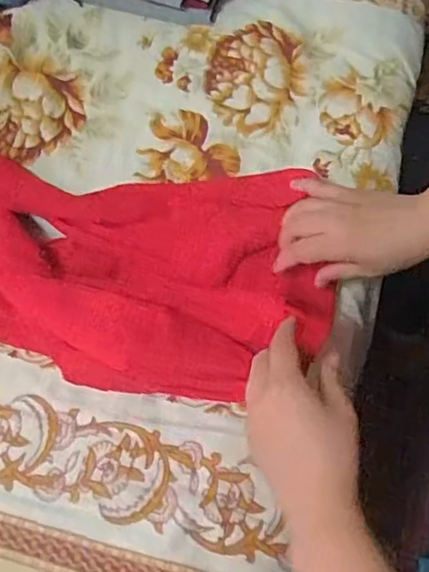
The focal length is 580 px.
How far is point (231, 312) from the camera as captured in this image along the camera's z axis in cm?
49.9

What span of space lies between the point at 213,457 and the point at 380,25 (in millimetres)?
478

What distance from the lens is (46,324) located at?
1.679 feet

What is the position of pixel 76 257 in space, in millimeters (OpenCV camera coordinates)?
(-128, -29, 550)

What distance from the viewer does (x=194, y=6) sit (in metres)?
0.630

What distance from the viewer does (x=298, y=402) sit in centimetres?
40.2

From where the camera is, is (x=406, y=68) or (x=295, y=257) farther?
(x=406, y=68)

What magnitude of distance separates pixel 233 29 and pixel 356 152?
8.25 inches

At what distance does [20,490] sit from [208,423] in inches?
6.29

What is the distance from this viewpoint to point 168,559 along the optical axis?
1.611ft

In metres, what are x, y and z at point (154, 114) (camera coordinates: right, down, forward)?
(-0.066, -0.189, 0.616)

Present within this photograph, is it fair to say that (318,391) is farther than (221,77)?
No

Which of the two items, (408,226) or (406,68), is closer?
(408,226)

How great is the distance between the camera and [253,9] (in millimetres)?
634

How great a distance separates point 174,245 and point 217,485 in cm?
20.6

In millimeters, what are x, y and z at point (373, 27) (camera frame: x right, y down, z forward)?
(178, -289, 610)

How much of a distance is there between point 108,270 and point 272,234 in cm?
15.6

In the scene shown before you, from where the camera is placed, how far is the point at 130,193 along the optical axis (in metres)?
0.570

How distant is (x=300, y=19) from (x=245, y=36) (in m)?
0.068

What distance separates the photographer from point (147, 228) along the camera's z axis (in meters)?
0.557

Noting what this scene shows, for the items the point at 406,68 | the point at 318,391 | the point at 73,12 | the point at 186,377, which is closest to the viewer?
the point at 318,391

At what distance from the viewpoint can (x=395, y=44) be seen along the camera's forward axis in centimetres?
60.6

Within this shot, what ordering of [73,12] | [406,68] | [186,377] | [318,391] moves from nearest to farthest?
[318,391], [186,377], [406,68], [73,12]
